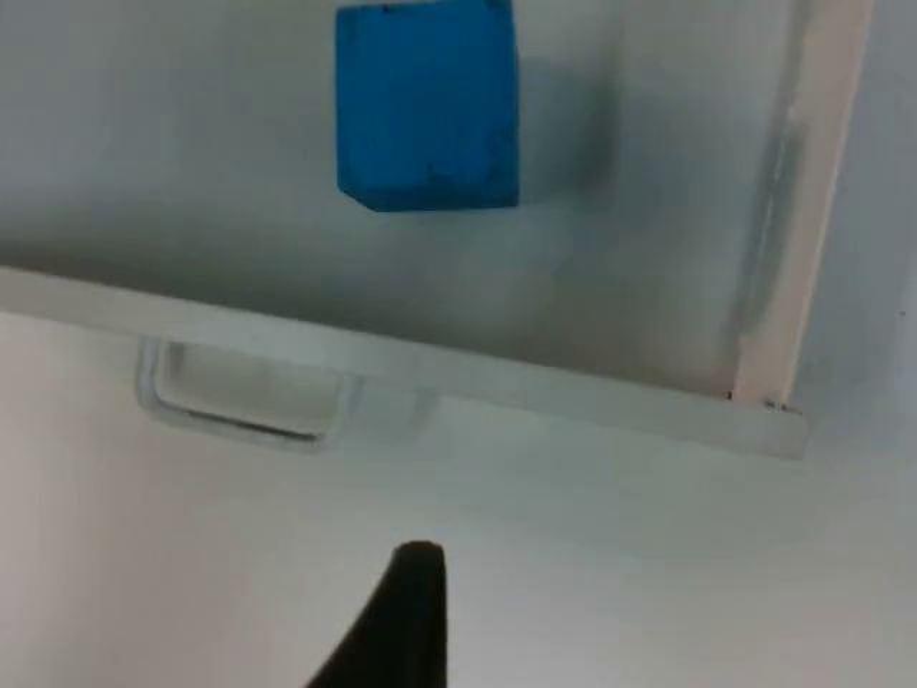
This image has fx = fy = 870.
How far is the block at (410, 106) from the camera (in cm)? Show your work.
Real size ≈ 5.0 cm
Edge pixels: (335, 106), (517, 106)
Size in pixels = 517 - 335 = 182 px
Distance = focal length × real size / size in pixels = 870 × 5.0 / 182 = 23.9 cm
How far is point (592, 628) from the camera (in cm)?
28.2
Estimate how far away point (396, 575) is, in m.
0.102
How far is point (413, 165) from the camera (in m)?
0.241
